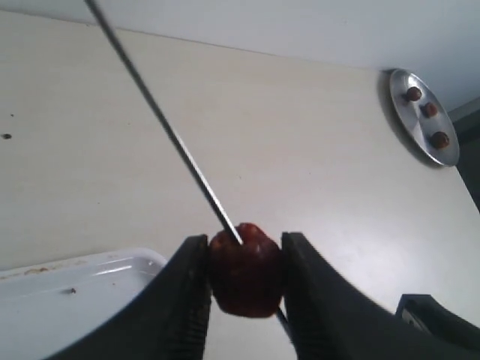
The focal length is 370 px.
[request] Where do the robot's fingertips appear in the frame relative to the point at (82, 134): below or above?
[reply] below
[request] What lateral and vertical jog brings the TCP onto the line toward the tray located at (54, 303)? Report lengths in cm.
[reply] 11.7 cm to the left, 9.3 cm down
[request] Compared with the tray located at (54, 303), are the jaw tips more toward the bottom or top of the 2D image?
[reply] top
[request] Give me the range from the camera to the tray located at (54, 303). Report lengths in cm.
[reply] 23.5 cm
